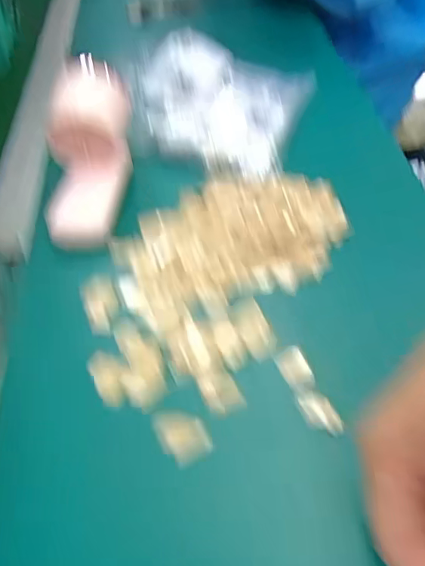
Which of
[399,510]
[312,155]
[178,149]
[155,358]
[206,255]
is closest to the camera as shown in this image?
[399,510]

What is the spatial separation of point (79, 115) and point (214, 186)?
0.113 m

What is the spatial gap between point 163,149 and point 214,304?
0.177 metres

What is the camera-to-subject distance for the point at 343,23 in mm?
686

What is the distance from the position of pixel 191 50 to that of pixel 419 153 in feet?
1.872

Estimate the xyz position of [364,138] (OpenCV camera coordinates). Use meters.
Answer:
(0.251, -0.239, 0.914)

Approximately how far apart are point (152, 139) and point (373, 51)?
440 mm

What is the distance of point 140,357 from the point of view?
0.334 meters

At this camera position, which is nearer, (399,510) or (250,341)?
(399,510)

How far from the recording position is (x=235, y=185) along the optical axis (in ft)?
1.405

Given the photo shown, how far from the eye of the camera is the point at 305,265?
37.2 cm

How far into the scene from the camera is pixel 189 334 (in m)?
0.342

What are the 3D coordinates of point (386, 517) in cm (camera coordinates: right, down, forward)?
(6.6, 8.9, 22.0)

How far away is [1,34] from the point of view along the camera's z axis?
0.669 meters

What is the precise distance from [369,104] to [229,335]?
2.098ft

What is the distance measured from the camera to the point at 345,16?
0.677 meters

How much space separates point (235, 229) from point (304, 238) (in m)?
0.049

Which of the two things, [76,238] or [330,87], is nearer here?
[76,238]

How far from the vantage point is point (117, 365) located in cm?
33.1

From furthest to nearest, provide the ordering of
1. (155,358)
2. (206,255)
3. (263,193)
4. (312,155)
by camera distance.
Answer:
(312,155), (263,193), (206,255), (155,358)

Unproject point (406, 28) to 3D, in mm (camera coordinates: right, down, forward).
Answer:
(263, -345, 738)

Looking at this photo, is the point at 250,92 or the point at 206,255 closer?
the point at 206,255

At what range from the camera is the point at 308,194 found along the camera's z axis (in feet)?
1.348
